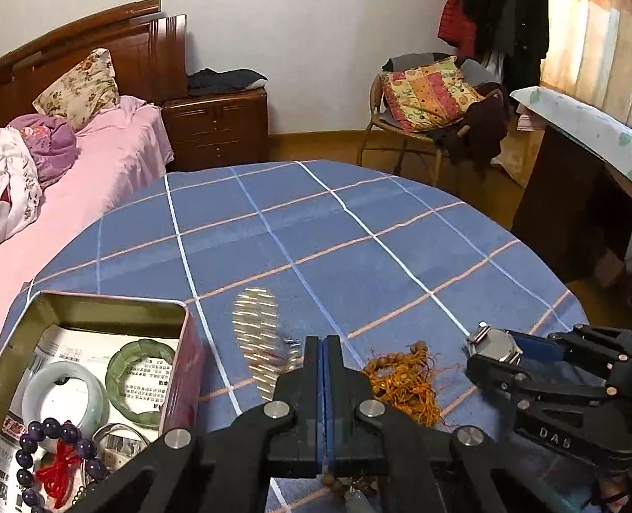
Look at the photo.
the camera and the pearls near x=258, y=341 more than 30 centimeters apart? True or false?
False
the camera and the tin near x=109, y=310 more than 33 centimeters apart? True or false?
False
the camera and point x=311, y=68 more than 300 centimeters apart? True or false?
False
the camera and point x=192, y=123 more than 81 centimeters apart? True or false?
True
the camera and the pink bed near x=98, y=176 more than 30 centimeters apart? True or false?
True
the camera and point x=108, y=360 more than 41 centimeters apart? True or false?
False
